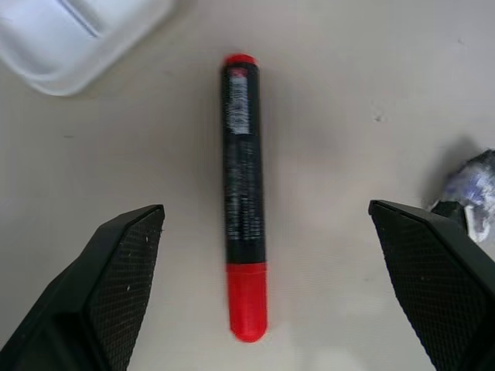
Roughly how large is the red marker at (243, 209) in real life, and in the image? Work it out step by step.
Real size ~ 13.1 cm
Edges: (238, 53), (249, 342)
Size in the image = sqrt((249 - 238)**2 + (342 - 53)**2) = 289 px
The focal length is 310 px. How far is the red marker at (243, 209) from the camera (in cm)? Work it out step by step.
Distance from the camera = focal length * real size / size in the image = 310 * 13.1 / 289 = 14.1 cm
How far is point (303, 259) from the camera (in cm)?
14.0
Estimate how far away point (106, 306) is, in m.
0.061
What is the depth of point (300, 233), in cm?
14.1
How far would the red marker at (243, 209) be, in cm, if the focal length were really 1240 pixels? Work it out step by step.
Distance from the camera = focal length * real size / size in the image = 1240 * 13.1 / 289 = 56.2 cm
